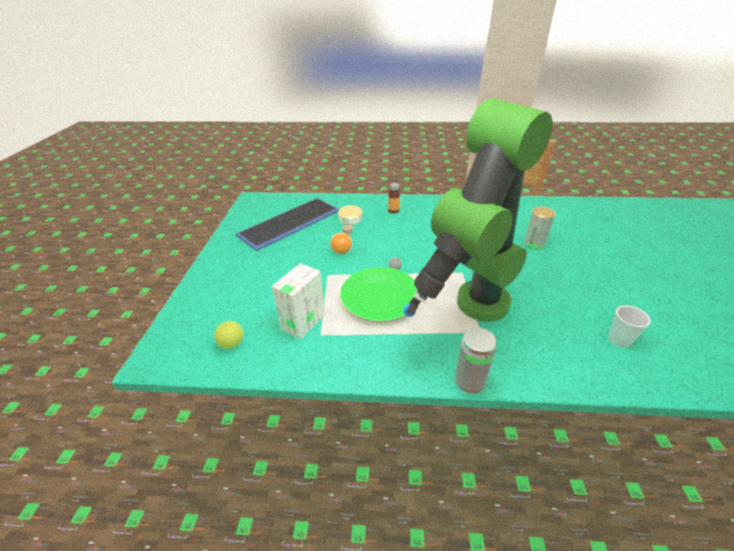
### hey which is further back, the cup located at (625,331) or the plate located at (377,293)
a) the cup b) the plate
b

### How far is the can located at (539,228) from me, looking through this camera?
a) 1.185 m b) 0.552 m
a

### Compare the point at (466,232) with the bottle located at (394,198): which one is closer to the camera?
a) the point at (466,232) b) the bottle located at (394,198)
a

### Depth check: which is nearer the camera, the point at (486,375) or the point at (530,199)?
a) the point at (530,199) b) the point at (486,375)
b

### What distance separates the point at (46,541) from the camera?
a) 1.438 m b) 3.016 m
a

